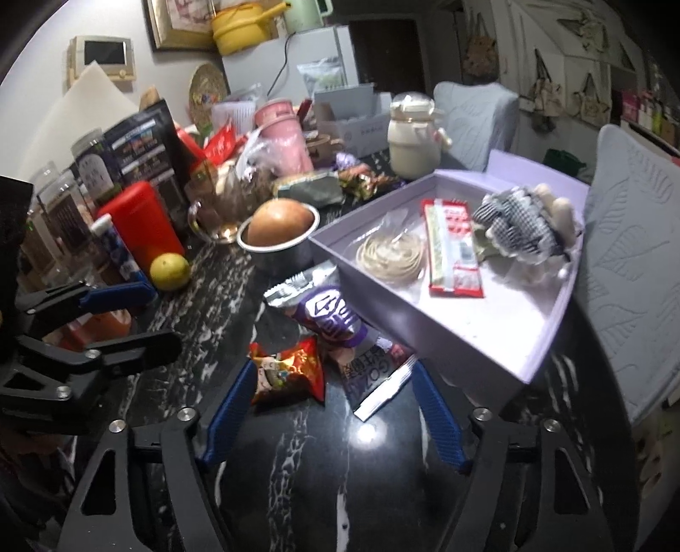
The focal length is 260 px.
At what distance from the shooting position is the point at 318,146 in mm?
492

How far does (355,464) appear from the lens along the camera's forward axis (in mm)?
151

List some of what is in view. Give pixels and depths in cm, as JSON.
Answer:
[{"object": "long red-and-white packet", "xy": [452, 246], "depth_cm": 25.9}, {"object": "checked soft toy", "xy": [522, 223], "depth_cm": 18.9}, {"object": "red packet", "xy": [287, 373], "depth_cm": 17.9}, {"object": "purple packet", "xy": [331, 316], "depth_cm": 18.0}, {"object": "flat dark sachet", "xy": [374, 382], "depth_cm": 18.1}]

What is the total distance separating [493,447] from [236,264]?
1.156 ft

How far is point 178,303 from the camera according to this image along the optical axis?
308 millimetres

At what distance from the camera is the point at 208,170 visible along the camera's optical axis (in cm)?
36.7

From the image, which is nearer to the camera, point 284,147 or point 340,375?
point 340,375

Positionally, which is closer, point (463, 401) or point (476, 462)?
point (476, 462)

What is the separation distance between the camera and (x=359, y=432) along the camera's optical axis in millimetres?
168

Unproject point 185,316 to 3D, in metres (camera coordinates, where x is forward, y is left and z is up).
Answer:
(0.286, 0.186, -0.033)

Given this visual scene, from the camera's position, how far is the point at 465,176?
323 millimetres

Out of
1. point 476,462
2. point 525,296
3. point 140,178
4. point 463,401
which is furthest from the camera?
point 140,178

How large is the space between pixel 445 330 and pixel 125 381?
1.107 feet

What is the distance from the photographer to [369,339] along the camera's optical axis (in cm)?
17.9

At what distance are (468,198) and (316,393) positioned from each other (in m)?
0.303

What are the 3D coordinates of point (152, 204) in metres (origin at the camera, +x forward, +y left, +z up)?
(0.296, 0.264, 0.123)

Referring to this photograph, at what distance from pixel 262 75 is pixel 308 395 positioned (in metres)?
1.087

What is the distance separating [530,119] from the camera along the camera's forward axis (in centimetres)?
117.2
